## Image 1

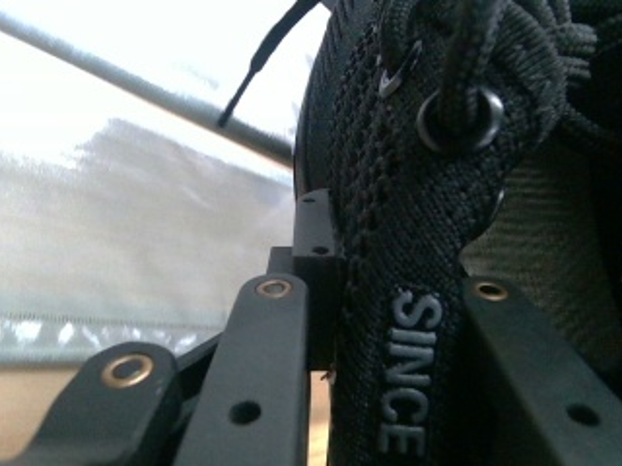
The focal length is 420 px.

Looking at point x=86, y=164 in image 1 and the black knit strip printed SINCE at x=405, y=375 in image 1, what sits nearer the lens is the black knit strip printed SINCE at x=405, y=375 in image 1.
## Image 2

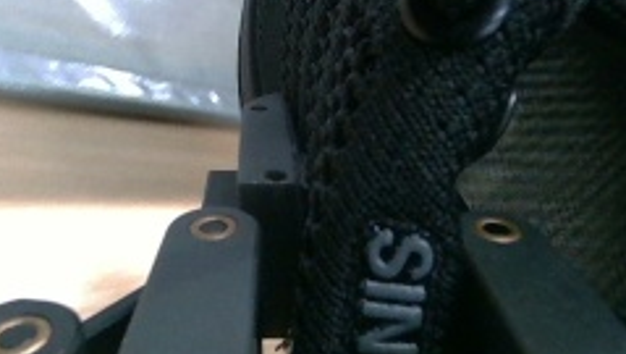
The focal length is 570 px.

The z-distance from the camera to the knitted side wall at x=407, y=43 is 7.0 cm.
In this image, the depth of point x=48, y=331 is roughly 6.0 cm.
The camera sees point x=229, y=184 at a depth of 9.6 cm.
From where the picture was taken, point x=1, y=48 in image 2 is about 26.2 cm away.
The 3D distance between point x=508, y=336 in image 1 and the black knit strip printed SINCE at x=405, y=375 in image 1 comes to 1.8 cm.
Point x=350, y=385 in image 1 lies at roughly 7.2 cm from the camera.
